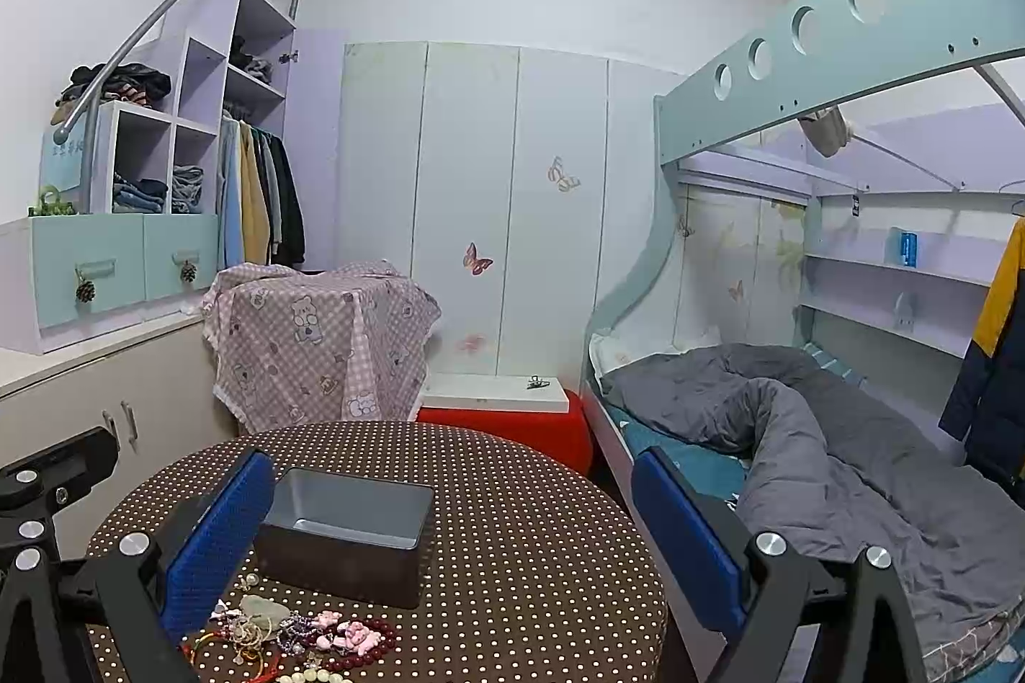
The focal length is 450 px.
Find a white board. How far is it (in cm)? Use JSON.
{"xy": [472, 81], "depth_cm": 167.4}
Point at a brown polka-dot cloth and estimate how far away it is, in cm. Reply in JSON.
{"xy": [516, 680], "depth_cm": 23.1}
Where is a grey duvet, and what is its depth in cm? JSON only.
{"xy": [820, 442], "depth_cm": 71.5}
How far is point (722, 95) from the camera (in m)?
1.063
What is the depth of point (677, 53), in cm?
155.0
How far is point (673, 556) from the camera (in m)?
0.082
